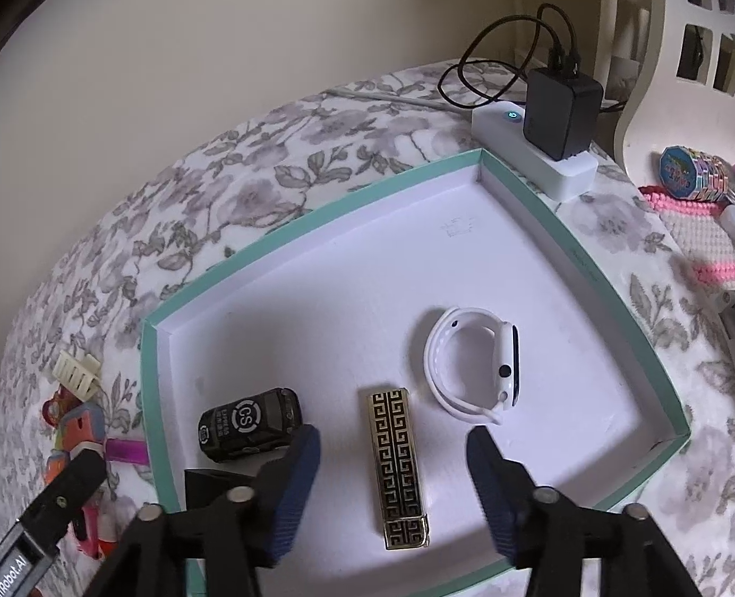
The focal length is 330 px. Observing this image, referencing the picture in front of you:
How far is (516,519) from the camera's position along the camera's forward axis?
5.6cm

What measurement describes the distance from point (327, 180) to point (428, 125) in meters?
0.116

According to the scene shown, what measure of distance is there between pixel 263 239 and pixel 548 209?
0.188m

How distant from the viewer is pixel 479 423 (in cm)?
15.2

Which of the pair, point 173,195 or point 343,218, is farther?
point 173,195

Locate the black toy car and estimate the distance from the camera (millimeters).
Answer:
(250, 424), 153 millimeters

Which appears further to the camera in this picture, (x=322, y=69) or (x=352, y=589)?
(x=322, y=69)

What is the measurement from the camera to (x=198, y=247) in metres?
0.285

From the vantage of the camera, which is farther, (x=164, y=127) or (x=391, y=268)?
(x=164, y=127)

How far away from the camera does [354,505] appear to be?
14.8cm

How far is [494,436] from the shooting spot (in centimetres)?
14.8

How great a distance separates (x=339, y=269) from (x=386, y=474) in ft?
0.447

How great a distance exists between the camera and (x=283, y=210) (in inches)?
10.77

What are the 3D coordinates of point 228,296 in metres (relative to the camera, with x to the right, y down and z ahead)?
(-0.108, -0.004, 0.238)

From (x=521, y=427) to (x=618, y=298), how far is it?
0.294ft

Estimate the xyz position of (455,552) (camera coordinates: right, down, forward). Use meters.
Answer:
(0.043, 0.126, 0.123)

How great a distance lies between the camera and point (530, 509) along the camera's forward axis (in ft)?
0.192

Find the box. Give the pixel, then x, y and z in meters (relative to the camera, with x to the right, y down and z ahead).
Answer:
[591,269], at (0.127, -0.021, 0.155)

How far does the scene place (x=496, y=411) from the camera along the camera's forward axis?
0.134 metres
